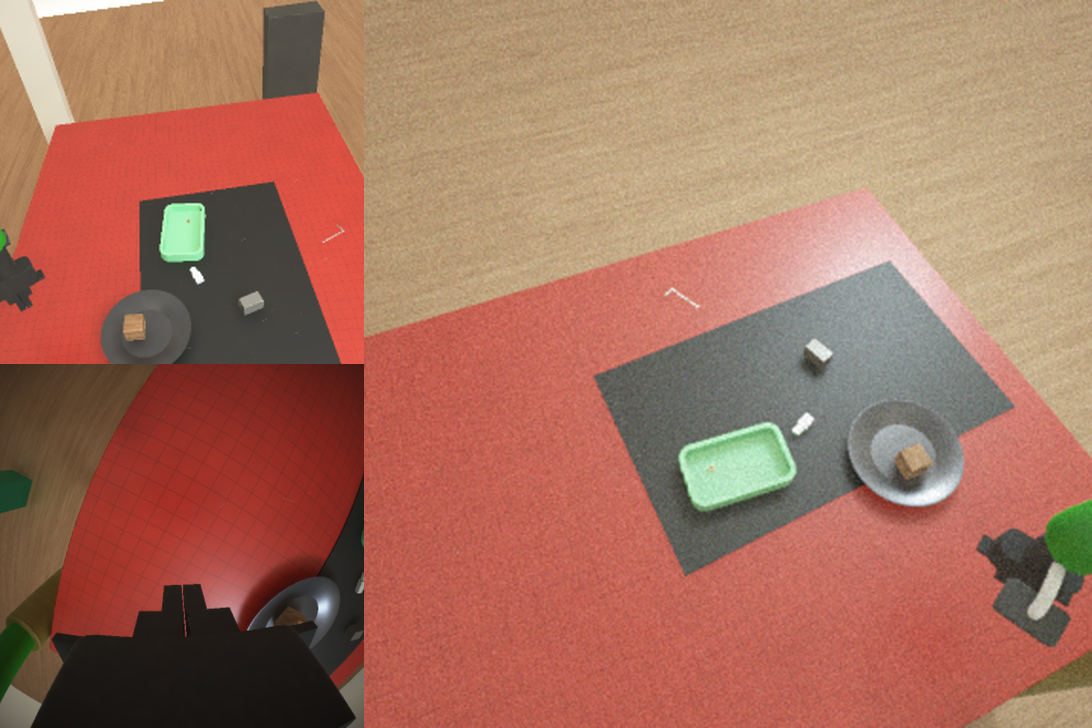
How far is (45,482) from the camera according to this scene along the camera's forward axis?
99.7 centimetres

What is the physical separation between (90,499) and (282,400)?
0.263 metres

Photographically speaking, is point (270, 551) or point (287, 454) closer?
point (287, 454)

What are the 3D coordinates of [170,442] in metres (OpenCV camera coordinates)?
(-0.012, -0.110, 0.184)

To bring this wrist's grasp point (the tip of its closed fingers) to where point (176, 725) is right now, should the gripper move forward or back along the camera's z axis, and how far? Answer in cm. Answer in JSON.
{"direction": "back", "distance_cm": 9.9}

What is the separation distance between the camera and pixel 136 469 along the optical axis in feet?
0.630

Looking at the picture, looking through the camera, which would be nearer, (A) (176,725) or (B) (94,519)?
(A) (176,725)

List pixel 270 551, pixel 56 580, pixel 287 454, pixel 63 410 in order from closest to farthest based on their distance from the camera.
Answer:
1. pixel 287 454
2. pixel 270 551
3. pixel 56 580
4. pixel 63 410

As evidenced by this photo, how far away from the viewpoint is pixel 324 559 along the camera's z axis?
23.5cm

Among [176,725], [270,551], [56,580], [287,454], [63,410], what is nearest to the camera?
[176,725]

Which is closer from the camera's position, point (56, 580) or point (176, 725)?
point (176, 725)

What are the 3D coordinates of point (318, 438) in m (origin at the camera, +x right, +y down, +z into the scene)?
(0.179, -0.140, 0.180)

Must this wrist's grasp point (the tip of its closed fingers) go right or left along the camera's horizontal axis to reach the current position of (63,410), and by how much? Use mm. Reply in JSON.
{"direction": "left", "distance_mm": 748}

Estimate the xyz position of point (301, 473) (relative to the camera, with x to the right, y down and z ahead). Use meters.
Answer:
(0.150, -0.090, 0.196)

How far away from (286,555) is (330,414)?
0.711ft

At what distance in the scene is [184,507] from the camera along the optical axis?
20.7cm

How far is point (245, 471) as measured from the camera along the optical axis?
0.643 ft

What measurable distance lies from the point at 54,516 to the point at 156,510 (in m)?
1.202

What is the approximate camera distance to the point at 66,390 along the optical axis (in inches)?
31.55

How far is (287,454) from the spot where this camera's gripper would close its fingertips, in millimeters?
198

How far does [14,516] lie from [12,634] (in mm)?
1341

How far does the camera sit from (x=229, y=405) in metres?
0.171

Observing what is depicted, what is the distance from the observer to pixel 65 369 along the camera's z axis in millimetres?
737

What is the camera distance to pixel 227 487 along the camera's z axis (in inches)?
7.93

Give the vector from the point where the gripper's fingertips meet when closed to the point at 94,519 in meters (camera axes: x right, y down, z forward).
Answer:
(-0.103, -0.061, 0.079)

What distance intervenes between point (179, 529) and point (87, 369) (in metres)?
1.395

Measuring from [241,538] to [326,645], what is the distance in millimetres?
347
